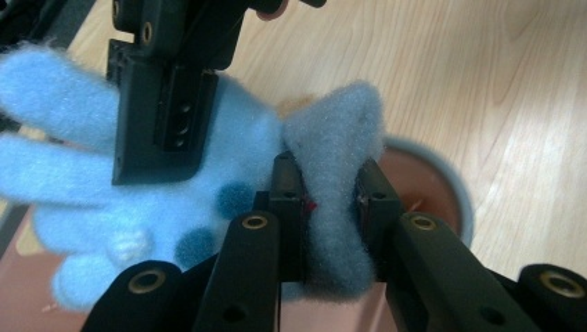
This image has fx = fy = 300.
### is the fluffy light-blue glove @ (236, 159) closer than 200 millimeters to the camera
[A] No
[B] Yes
B

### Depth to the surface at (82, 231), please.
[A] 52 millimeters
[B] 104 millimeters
B

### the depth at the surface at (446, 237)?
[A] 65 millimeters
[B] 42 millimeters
A

